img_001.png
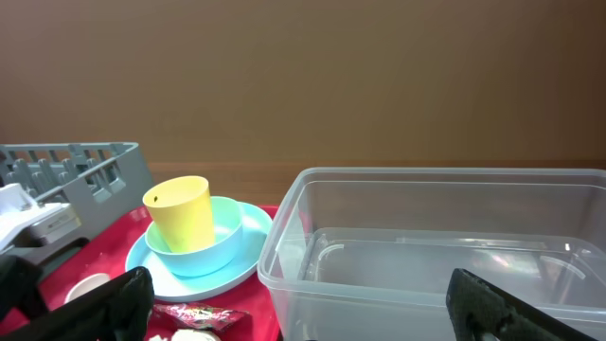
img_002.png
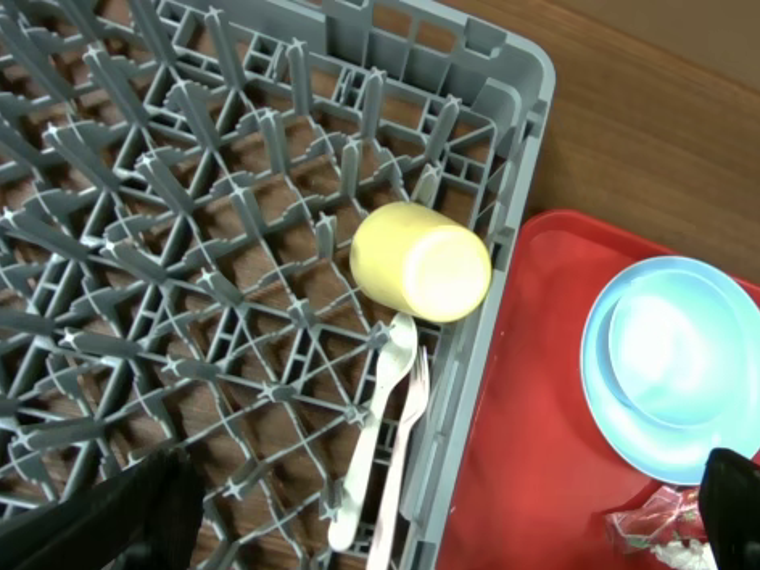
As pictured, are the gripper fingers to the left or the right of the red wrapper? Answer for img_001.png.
Right.

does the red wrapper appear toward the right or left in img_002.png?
Right.

